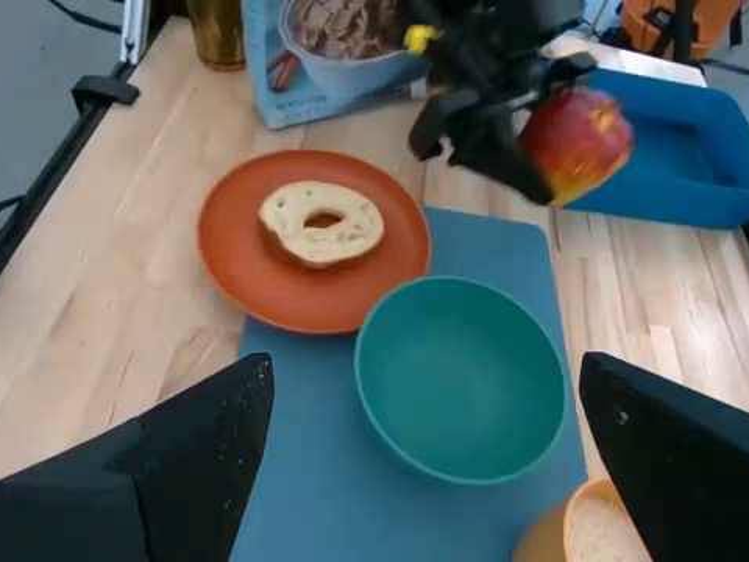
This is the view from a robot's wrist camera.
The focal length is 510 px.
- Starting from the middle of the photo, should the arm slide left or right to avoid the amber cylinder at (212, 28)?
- right
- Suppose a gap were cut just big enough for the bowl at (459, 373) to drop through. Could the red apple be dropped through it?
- yes
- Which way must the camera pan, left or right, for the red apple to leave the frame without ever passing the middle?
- left
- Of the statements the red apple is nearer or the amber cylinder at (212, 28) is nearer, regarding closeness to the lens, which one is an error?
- the amber cylinder is nearer
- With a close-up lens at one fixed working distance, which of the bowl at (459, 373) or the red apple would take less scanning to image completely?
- the red apple
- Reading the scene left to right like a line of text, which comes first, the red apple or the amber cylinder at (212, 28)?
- the amber cylinder
